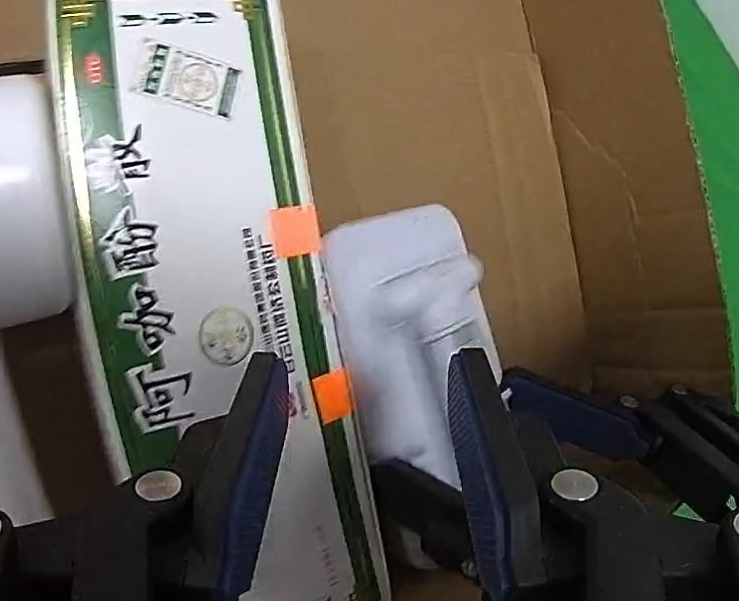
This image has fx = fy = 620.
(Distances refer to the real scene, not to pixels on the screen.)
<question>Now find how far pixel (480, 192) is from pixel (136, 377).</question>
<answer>I get 14.9 cm.</answer>
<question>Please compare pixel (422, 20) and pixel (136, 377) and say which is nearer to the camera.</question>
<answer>Looks like pixel (136, 377).</answer>
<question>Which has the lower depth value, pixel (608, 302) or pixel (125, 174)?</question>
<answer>Pixel (125, 174), by the look of it.</answer>
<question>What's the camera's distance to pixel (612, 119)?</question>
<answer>About 22.8 cm.</answer>
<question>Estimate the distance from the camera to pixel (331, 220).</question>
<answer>Its depth is about 19.8 cm.</answer>
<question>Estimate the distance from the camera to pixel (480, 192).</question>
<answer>The depth is 23.3 cm.</answer>
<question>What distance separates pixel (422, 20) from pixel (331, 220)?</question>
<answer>They're about 9.0 cm apart.</answer>
